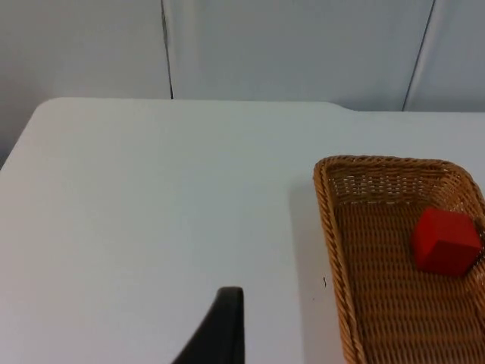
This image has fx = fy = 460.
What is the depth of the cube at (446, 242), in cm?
48.8
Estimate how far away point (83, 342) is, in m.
0.449
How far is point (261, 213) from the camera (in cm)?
58.6
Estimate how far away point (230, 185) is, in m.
0.624
